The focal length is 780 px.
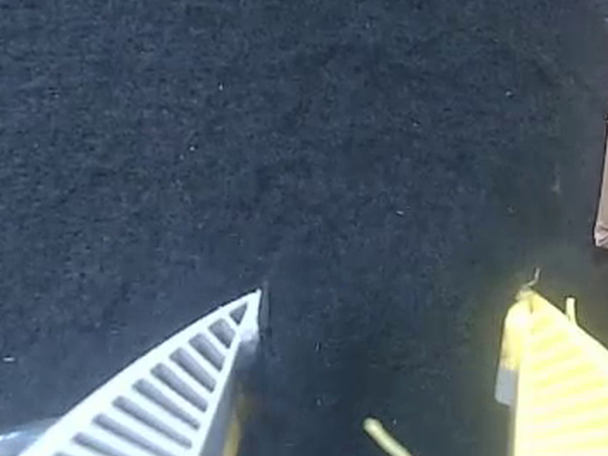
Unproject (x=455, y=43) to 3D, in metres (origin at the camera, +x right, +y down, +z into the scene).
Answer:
(0.040, -0.049, 0.204)

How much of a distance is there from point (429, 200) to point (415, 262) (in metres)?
0.016

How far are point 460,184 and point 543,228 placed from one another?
0.90 inches

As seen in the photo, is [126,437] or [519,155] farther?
[519,155]

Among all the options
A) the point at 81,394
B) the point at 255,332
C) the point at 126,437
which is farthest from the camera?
the point at 81,394

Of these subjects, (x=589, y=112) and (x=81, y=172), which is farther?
(x=589, y=112)

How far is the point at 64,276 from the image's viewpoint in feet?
0.553

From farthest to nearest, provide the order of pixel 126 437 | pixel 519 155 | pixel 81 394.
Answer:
pixel 519 155
pixel 81 394
pixel 126 437

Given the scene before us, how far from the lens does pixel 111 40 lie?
188 mm

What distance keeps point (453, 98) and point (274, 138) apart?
0.049m

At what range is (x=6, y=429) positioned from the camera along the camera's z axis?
0.516ft

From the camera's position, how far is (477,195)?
0.190 metres

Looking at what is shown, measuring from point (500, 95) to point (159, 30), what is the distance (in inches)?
3.49

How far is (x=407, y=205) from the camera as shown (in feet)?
0.611

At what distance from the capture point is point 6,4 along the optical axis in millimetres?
187

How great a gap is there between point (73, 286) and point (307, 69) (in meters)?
0.076

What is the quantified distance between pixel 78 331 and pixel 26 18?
76 mm

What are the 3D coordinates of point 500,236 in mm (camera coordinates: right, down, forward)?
(47, 2, 187)

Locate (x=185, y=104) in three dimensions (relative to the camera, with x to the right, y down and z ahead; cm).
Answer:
(-2.8, -2.9, 18.6)

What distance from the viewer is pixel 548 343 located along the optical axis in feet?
0.376

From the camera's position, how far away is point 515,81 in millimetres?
203

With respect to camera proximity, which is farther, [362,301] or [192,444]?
[362,301]

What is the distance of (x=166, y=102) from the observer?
185mm
